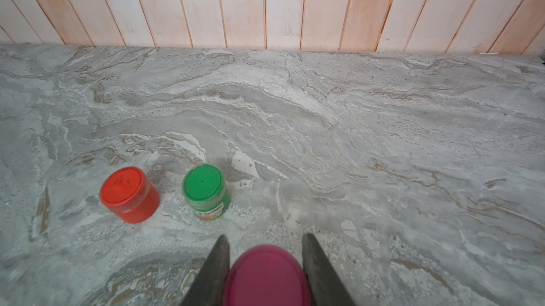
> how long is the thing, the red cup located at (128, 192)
Approximately 0.046 meters.
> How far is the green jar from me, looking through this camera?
Approximately 0.169 meters.
